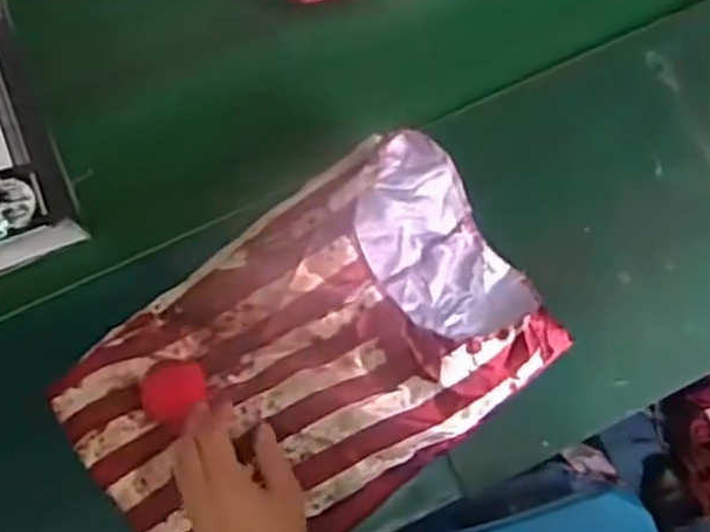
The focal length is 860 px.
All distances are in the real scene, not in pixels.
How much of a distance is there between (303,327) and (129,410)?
167mm

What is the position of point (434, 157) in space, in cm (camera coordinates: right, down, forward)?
(7.3, -9.8, 78.0)

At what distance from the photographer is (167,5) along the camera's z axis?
3.299 feet

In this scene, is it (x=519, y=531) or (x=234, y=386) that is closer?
(x=234, y=386)

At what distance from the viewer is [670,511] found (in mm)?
1425

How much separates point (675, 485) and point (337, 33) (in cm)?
96.4

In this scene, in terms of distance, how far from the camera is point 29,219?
818mm

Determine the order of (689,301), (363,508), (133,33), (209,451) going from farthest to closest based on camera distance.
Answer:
1. (133,33)
2. (689,301)
3. (363,508)
4. (209,451)

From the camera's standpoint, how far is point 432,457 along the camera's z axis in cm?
77.1

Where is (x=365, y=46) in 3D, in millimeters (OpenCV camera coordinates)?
(13, -251, 999)

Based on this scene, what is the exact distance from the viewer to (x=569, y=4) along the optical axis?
3.261ft

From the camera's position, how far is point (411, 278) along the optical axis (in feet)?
2.60

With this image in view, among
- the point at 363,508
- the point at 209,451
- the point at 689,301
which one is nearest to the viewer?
the point at 209,451

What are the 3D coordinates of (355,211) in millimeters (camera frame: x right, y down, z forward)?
(1, -48, 761)

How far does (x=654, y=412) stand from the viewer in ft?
4.80

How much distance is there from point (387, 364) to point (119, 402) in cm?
23.6

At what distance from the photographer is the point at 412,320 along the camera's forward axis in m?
0.77

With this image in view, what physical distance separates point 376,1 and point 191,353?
467 millimetres

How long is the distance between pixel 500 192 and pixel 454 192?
0.25m

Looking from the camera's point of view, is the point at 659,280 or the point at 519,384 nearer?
the point at 519,384

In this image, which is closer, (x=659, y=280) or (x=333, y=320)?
(x=333, y=320)

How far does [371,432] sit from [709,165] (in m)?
0.45

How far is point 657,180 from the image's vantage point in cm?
86.8
